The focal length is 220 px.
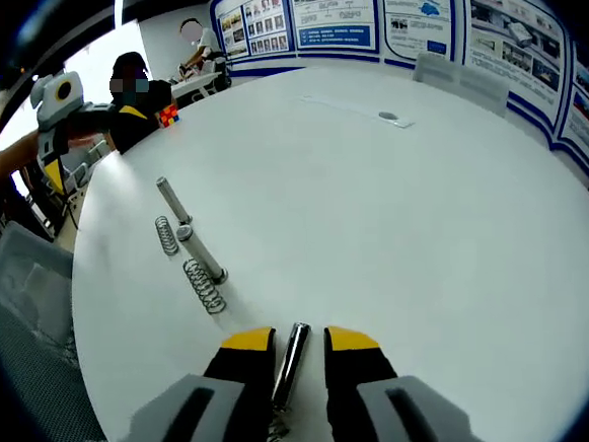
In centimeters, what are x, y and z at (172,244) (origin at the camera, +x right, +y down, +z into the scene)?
(-12.0, 2.3, 18.6)

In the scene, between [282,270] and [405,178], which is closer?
[282,270]

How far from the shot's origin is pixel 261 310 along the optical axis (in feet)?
0.45

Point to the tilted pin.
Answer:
[292, 351]

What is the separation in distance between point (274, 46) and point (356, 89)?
2.99 m

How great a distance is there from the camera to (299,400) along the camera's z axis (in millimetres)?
94

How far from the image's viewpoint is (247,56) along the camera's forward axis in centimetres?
292.4

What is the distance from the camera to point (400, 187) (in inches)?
8.14

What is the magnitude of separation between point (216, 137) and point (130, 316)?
326 mm

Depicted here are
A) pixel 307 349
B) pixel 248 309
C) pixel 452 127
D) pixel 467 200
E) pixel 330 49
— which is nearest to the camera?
pixel 307 349

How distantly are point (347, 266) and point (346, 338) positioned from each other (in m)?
0.07

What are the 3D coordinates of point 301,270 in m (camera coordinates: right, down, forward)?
(0.005, 0.037, 0.157)

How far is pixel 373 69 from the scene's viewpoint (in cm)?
170.9

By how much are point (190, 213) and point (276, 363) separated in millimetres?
179

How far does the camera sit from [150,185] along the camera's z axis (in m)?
0.28

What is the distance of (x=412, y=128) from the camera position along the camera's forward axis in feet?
1.01

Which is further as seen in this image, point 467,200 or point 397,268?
point 467,200

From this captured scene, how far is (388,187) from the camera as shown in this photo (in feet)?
0.68
